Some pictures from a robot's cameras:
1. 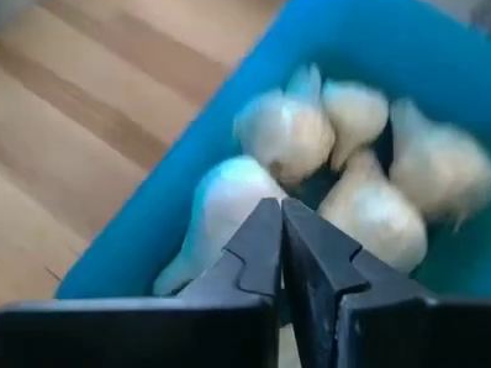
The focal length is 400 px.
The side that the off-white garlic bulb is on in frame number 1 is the right.
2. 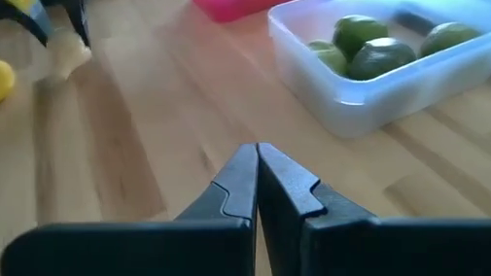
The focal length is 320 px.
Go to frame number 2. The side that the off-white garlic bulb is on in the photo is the left.
